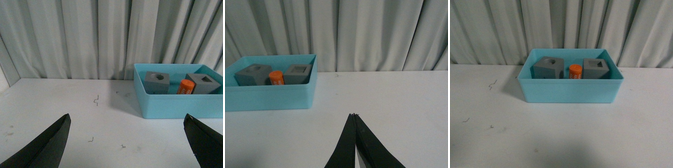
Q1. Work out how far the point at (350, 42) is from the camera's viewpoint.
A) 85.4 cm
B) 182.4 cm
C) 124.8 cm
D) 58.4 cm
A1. D

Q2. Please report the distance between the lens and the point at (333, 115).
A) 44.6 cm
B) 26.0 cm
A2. A

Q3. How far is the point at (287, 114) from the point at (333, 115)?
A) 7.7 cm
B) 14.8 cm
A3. B

